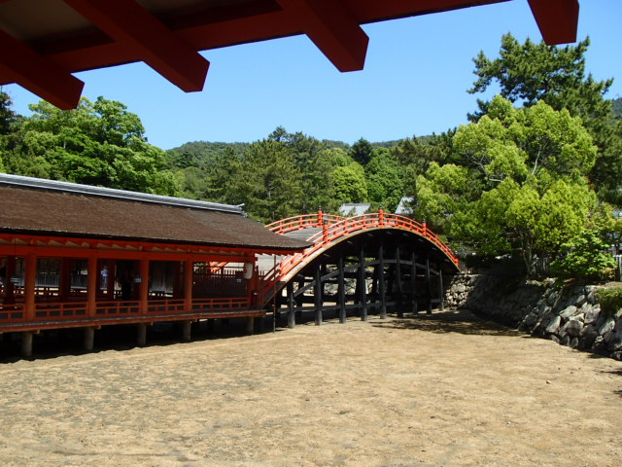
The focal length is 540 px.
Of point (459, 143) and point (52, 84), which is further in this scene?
point (459, 143)

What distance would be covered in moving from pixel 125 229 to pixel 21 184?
3809 millimetres

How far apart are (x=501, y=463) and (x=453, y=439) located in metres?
1.23

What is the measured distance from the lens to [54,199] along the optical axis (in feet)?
56.3

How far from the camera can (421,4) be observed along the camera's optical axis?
2.19 m

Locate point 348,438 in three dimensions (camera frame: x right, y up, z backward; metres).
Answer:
(0.61, -3.36, -8.92)

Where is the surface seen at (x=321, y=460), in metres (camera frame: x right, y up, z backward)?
(0.15, -3.28, -7.86)

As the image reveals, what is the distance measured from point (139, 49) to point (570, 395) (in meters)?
12.9

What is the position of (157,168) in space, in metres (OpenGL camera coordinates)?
(-12.08, 5.10, -42.91)

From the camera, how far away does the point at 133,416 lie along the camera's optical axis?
1002cm

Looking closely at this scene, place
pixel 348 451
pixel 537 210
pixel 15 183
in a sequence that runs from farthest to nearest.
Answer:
1. pixel 537 210
2. pixel 15 183
3. pixel 348 451

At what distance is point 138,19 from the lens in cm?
239

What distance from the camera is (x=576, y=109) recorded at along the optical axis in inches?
1291

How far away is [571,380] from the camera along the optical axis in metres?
14.1

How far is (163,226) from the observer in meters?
18.3

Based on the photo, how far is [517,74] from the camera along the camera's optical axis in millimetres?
36125

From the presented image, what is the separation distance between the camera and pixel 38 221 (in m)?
14.5

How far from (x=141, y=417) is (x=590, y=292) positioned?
17311mm

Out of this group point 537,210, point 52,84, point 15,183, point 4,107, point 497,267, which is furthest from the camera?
point 4,107

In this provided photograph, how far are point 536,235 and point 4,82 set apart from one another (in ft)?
77.2

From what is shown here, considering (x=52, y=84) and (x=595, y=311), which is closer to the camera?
(x=52, y=84)

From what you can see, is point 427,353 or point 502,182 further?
point 502,182

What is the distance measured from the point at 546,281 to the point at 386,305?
8577mm
